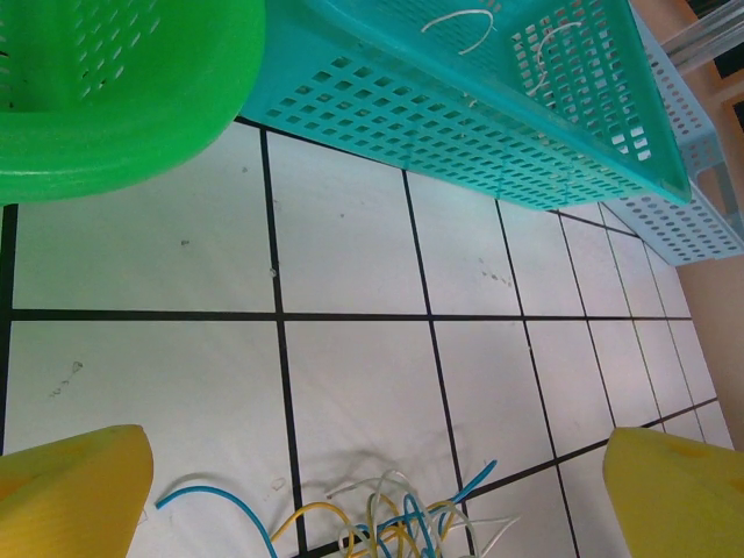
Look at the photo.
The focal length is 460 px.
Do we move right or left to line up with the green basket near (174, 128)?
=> left
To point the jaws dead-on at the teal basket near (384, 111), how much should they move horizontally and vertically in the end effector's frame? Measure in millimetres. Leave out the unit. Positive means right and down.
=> 4, -49
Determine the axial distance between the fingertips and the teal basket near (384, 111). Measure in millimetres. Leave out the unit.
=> 155
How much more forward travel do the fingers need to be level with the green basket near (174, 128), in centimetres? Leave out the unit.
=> 3.1
